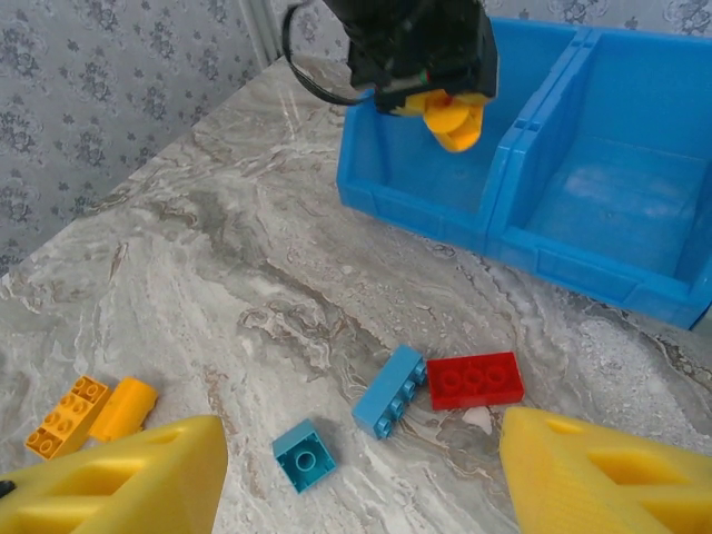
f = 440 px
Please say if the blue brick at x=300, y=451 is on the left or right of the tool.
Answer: Left.
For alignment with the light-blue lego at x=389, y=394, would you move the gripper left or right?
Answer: Right.
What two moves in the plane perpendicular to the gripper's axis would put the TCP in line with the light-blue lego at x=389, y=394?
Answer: Right: 2.2 centimetres; down: 13.7 centimetres.
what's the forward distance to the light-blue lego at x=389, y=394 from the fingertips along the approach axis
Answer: Roughly 16.6 centimetres.
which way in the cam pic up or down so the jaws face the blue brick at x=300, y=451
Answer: Down.
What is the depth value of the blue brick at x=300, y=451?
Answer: Roughly 29.5 centimetres.
